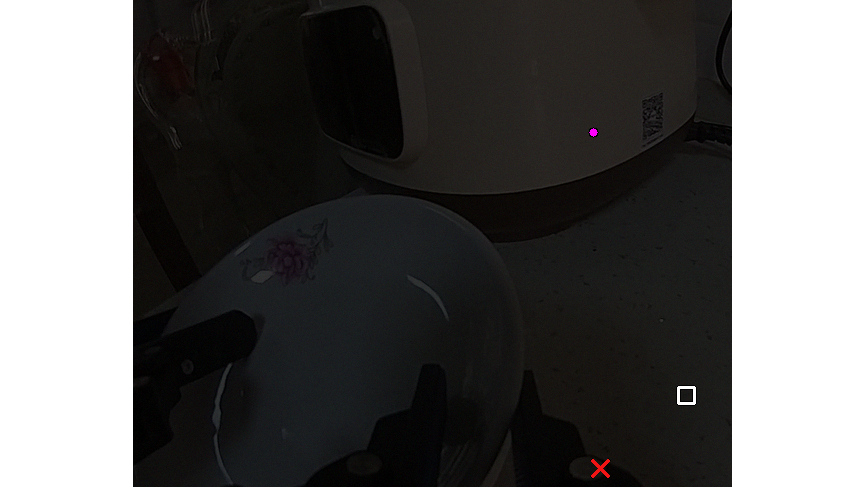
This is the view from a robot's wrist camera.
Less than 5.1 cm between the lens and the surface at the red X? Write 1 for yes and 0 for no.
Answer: 0
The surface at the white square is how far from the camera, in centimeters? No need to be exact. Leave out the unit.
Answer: 15
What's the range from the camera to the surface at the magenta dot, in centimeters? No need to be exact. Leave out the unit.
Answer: 19
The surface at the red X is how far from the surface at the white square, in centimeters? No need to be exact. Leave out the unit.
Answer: 11
